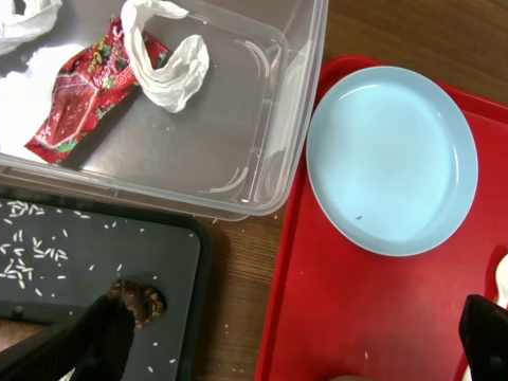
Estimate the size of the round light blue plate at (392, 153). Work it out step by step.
Actual size: about 18.5 cm
Edge pixels: (349, 75), (434, 246)
Size in pixels = sqrt((434 - 349)^2 + (246 - 75)^2) = 191 px
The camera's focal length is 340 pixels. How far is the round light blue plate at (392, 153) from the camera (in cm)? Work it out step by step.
Distance from the camera = focal length * actual size / size in pixels = 340 * 18.5 / 191 = 32.9 cm
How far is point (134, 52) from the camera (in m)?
0.259
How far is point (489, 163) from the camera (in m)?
0.383
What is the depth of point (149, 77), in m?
0.266
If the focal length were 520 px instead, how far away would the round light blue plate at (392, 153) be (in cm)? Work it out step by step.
Distance from the camera = focal length * actual size / size in pixels = 520 * 18.5 / 191 = 50.4 cm
